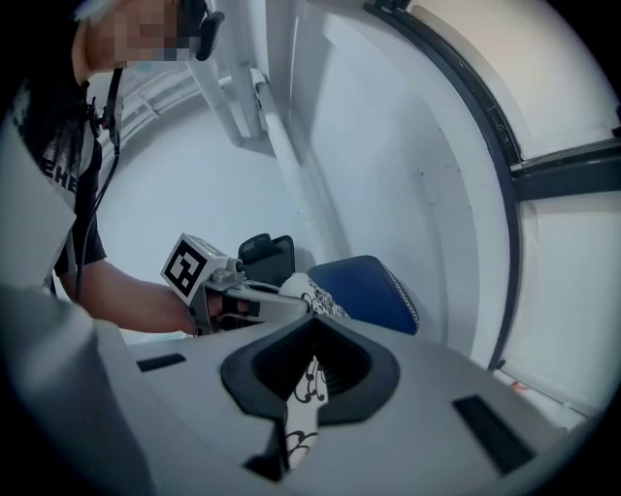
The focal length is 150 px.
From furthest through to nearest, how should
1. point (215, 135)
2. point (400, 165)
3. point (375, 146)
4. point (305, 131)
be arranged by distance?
point (215, 135)
point (305, 131)
point (375, 146)
point (400, 165)

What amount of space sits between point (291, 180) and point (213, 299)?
0.710 metres

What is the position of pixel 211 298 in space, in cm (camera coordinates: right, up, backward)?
(-12.2, -6.3, -14.8)

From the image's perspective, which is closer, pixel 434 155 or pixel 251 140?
pixel 434 155

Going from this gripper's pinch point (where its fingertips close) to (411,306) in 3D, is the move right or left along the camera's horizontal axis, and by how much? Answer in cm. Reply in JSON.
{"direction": "right", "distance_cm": 27.2}

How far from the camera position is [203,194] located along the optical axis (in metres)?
1.147

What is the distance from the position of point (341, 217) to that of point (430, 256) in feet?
2.043

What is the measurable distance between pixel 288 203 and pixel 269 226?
0.264m

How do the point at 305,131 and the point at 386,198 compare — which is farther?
the point at 305,131

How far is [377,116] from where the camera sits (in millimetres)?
310

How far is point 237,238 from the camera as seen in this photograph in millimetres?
1224

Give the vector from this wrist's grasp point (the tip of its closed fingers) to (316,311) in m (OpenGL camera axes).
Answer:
(0.012, -0.030, -0.068)

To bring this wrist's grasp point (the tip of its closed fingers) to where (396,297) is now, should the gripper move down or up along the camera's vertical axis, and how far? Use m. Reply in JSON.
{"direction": "down", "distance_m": 0.093}

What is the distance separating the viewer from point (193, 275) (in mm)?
141

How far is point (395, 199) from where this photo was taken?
407 millimetres

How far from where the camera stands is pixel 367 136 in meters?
0.391

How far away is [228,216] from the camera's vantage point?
1200 mm

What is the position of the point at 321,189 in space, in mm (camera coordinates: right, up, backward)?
(62, 412, -1024)

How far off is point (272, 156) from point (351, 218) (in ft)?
3.319

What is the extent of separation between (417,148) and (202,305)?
47.1 cm

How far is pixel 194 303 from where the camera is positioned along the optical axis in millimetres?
139

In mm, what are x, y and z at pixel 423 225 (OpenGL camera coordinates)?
(296, 55, -337)

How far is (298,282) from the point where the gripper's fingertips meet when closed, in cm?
9.5

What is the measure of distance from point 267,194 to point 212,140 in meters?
0.863

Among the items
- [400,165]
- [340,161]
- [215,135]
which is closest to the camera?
[400,165]

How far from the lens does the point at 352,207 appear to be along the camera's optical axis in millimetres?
713
